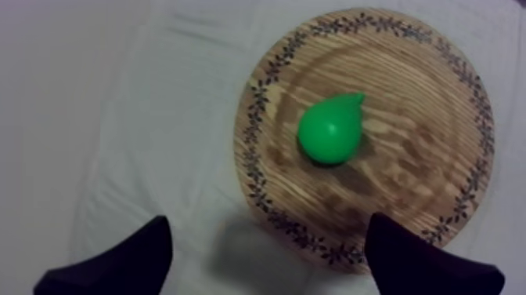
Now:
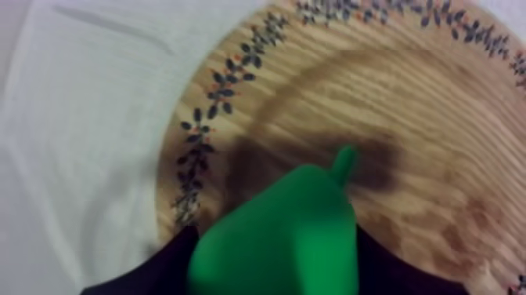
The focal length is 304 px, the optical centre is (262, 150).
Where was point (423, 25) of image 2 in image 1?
[377, 31]
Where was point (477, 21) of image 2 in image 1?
[409, 25]
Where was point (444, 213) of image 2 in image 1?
[401, 132]
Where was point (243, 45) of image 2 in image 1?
[284, 48]
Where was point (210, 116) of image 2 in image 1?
[267, 83]
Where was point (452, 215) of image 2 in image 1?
[407, 134]
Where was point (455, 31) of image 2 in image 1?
[396, 32]
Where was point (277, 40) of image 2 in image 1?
[301, 45]
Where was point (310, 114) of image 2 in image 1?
[319, 80]
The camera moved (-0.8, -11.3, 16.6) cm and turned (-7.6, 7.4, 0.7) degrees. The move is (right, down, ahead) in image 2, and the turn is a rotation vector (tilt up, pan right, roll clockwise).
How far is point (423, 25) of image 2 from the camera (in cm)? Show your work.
Match in image 1: (377, 31)
Lens distortion: too large to triangulate
Depth by eye ≈ 17.3 cm
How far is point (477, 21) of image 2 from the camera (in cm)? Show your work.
Match in image 1: (409, 25)
Lens distortion: too large to triangulate
Depth by eye ≈ 16.3 cm
